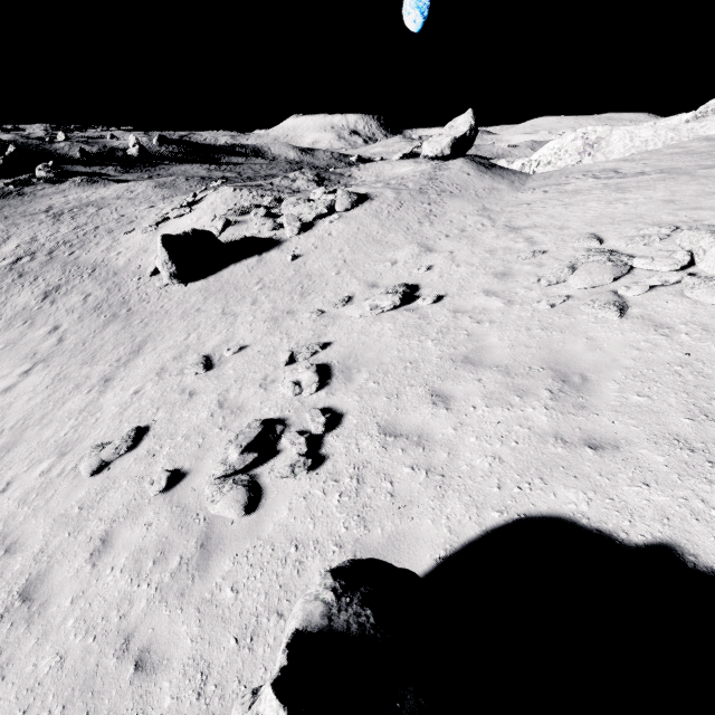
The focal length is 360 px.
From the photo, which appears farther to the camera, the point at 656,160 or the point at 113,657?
the point at 656,160

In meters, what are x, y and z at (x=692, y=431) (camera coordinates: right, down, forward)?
(4.12, 0.91, 4.40)

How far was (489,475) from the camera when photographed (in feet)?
15.7

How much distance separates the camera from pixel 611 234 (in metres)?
9.91

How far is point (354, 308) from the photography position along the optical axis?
10.3 meters

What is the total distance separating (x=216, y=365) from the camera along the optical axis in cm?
995

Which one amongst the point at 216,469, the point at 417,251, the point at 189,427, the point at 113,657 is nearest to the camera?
the point at 113,657

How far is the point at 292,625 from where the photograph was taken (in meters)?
2.60

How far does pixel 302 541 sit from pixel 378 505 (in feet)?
3.67

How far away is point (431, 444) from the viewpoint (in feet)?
18.2

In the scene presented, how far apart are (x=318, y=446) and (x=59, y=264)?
84.6 feet

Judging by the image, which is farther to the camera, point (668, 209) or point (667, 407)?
point (668, 209)

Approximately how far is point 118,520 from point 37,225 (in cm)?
3711

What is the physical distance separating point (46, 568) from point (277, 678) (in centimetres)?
598

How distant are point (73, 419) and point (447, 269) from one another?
11.5 metres

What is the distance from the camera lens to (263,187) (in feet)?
89.6

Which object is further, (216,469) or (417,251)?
(417,251)

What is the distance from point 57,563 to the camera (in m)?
5.72

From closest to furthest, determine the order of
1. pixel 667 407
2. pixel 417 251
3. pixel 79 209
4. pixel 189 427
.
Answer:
pixel 667 407
pixel 189 427
pixel 417 251
pixel 79 209

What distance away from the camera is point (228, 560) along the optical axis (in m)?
4.86

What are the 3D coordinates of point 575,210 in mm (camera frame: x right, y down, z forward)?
(7670, -5159, 12555)

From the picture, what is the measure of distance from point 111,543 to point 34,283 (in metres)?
22.6

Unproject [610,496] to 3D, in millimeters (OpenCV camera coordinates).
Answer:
(2892, 1590, 4086)
